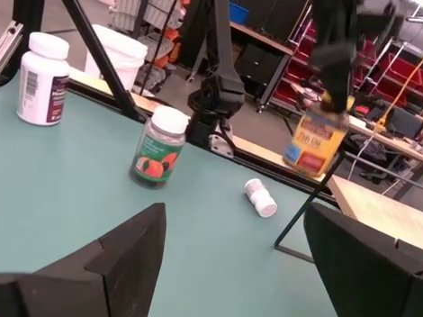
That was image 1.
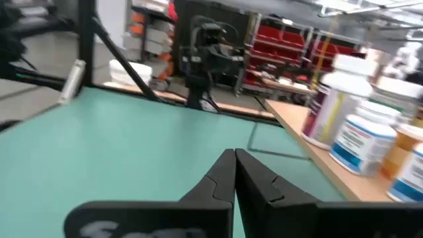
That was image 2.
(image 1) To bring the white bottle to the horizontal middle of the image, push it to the right.
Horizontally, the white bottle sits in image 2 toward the right.
